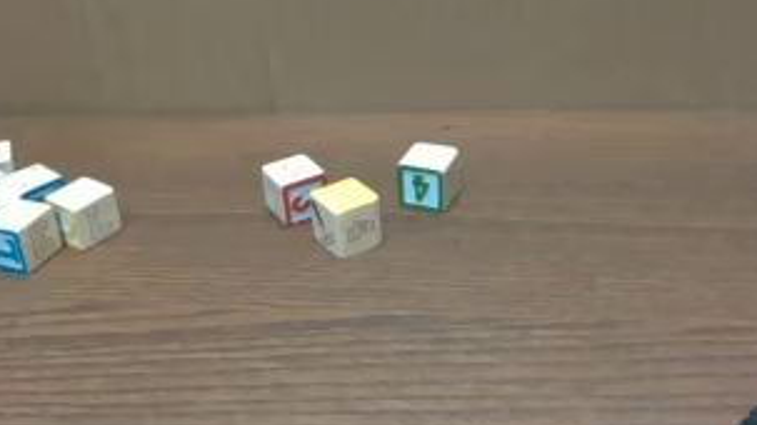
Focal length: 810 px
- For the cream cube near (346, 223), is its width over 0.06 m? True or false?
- False.
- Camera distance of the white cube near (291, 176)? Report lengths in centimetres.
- 49.0 cm.
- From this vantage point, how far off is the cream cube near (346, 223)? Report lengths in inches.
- 17.8 in.
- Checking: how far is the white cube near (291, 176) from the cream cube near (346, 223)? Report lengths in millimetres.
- 57 mm.
